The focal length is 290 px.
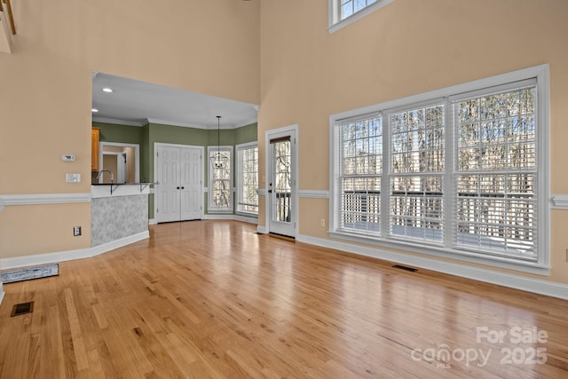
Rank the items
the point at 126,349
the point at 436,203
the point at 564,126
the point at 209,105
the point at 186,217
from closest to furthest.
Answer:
the point at 126,349 < the point at 564,126 < the point at 436,203 < the point at 209,105 < the point at 186,217

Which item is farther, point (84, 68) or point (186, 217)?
point (186, 217)

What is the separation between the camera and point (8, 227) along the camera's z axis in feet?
12.1

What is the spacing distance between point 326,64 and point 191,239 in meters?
4.00

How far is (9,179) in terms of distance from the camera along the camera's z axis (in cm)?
369

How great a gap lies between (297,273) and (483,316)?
1.84 m

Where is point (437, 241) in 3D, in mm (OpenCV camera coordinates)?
(1894, 648, 3625)

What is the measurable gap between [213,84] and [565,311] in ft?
18.8

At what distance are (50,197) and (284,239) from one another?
3.67 m

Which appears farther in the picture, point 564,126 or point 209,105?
point 209,105

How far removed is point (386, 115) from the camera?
4105 millimetres

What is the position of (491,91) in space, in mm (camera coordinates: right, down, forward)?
(2233, -1052, 3158)

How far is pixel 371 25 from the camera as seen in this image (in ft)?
13.9

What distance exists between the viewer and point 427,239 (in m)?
3.72

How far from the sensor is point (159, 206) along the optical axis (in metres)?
7.84

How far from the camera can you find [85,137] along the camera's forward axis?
4176mm

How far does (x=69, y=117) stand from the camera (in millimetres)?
4051

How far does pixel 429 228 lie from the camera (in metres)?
3.71

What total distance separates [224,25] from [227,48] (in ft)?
1.39

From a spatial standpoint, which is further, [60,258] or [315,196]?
[315,196]

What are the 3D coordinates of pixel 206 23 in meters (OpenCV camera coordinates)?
(-1.45, -3.09, 5.46)

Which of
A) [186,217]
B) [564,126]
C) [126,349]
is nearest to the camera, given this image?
[126,349]

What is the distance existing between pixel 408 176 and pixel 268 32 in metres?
4.30
